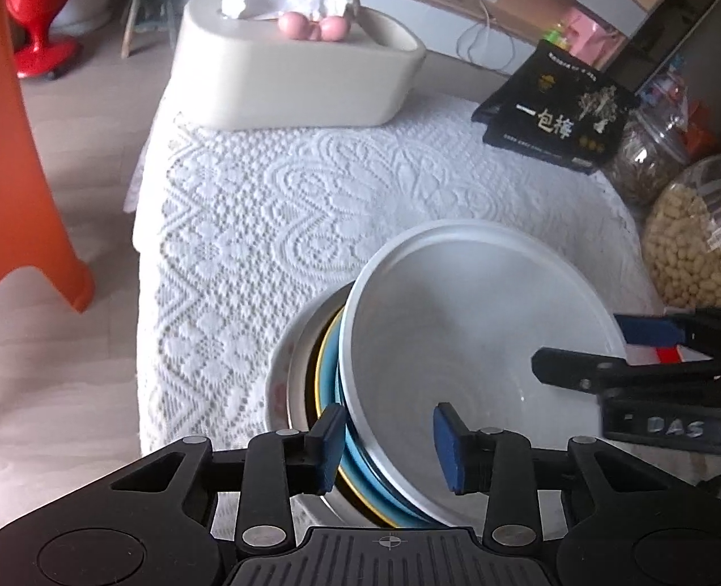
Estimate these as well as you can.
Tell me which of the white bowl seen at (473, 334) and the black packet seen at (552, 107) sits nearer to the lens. white bowl
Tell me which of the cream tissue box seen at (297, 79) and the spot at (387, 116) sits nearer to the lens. cream tissue box seen at (297, 79)
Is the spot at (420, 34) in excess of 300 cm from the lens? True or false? False.
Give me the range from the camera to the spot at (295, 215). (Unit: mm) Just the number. 338
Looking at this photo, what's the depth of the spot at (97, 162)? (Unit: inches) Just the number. 30.5
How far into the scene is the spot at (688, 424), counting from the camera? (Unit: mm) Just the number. 106
